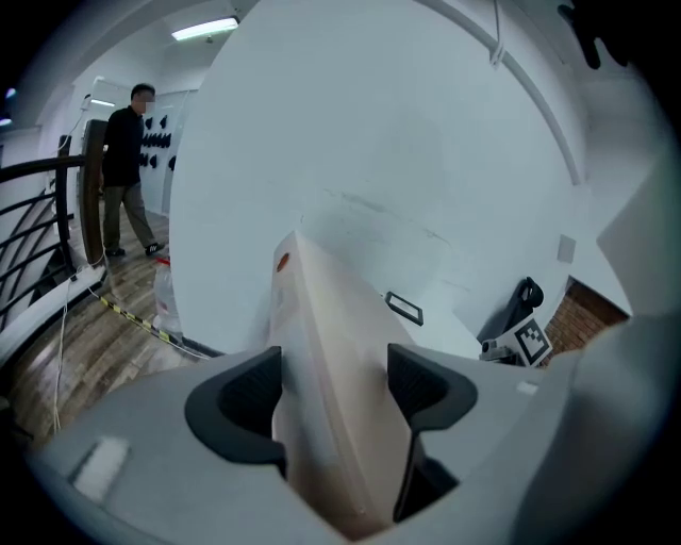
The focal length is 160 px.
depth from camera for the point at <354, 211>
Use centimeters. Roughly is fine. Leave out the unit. 50
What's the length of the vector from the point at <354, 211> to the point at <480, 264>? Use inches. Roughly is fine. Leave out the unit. 25
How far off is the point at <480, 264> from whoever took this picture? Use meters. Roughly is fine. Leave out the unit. 0.60
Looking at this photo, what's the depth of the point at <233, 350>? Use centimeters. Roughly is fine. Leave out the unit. 73
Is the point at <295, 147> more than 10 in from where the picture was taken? Yes
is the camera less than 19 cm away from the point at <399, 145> No
